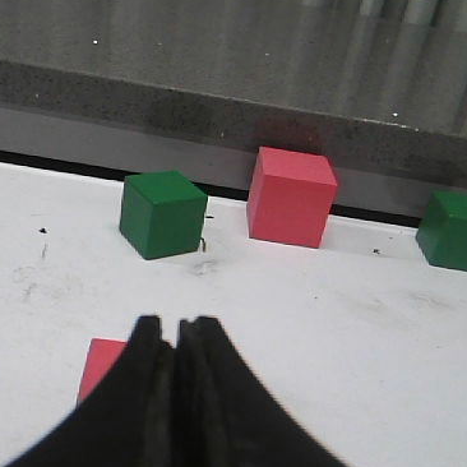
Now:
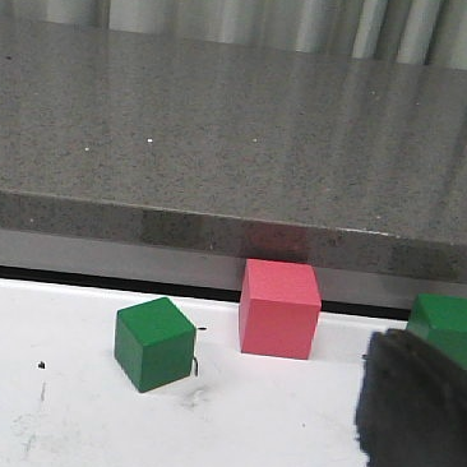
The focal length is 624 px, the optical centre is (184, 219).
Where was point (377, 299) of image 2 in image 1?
[389, 200]
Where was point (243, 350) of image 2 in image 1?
[251, 235]
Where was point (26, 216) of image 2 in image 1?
[31, 91]
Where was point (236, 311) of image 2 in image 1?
[244, 206]
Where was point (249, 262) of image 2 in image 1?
[262, 149]
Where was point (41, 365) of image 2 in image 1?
[42, 230]
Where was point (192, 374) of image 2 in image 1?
[199, 250]
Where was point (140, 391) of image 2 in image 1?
[146, 258]
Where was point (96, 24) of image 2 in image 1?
out of view
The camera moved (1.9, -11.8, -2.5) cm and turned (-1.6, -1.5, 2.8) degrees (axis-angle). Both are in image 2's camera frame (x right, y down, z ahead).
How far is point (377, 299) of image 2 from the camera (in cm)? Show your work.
In image 1: (389, 200)
Lens distortion: small
With the camera's turn undone = (389, 200) rotated by (1.6, 1.5, -2.8) degrees = (406, 172)
Disparity in y = 172 − 299 = -127 px
Pixels from centre = 172 − 219 = -47 px
Depth = (focal length × move down − pixels from centre × move ahead) / disparity = (624 × (-11.8) − (-47) × (-2.5)) / (-127) = (-7363.2 − 117.5) / (-127) = -7480.7 / (-127) = 58.9 cm
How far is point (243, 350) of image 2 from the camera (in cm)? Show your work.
In image 1: (251, 235)
Lens distortion: small
With the camera's turn undone = (251, 235) rotated by (1.6, 1.5, -2.8) degrees = (268, 214)
Disparity in y = 214 − 350 = -136 px
Pixels from centre = 214 − 219 = -5 px
Depth = (focal length × move down − pixels from centre × move ahead) / disparity = (624 × (-11.8) − (-5) × (-2.5)) / (-136) = (-7363.2 − 12.5) / (-136) = -7375.7 / (-136) = 54.2 cm
